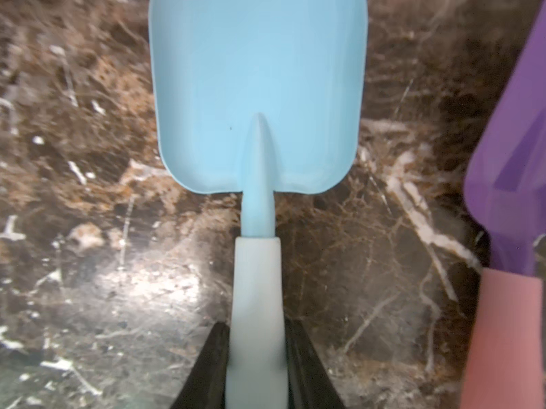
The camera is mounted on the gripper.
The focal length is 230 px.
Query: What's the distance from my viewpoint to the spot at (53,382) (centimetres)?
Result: about 10.5 cm
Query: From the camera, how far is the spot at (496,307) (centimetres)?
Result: about 10.2 cm
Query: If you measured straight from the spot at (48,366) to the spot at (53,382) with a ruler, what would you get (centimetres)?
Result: about 0.8 cm
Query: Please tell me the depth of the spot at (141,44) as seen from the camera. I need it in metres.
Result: about 0.093 m
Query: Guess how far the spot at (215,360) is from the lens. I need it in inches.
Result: about 2.8 in
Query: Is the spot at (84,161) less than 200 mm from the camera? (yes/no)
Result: yes
